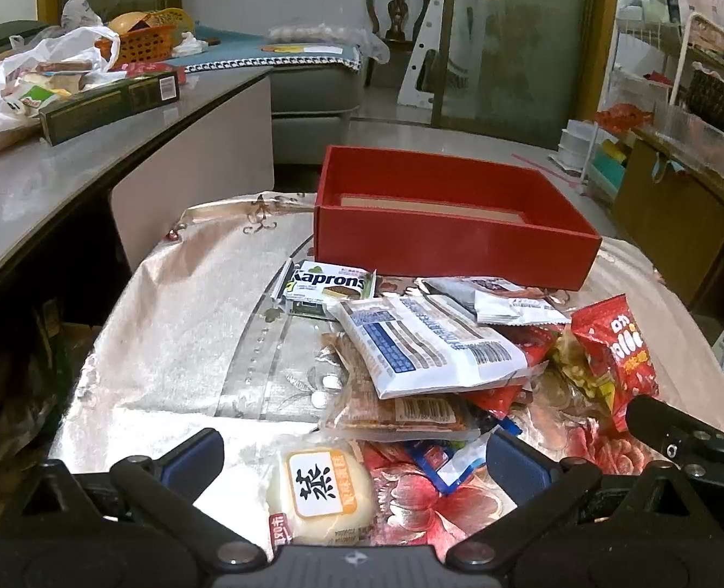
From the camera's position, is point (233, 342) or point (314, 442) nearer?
point (314, 442)

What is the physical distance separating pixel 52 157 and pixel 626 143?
1.407m

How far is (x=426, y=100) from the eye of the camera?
2182 millimetres

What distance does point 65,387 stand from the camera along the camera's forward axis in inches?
11.34

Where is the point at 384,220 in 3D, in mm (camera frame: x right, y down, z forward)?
(19, -64, 347)

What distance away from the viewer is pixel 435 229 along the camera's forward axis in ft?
1.154

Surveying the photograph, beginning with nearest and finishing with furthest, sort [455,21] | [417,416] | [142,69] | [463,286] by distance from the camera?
[417,416] → [463,286] → [142,69] → [455,21]

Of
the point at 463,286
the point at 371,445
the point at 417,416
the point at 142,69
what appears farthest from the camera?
the point at 142,69

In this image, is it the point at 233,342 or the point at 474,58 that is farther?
the point at 474,58

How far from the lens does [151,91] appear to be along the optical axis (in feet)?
1.411

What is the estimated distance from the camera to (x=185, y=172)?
445 millimetres

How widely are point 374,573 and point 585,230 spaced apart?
1.375 ft

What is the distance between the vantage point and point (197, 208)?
431 mm

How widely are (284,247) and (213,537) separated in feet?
1.220

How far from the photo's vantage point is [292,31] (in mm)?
1113

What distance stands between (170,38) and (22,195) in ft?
3.249

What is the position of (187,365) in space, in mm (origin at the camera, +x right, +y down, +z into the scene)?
(-132, 51, 281)

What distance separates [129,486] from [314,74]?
3.110ft

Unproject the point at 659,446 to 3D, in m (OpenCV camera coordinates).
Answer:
(0.111, 0.052, 0.111)

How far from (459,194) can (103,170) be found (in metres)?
0.423

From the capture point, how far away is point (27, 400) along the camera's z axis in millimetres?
270

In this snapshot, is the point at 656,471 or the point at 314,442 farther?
the point at 314,442

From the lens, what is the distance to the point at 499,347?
225mm
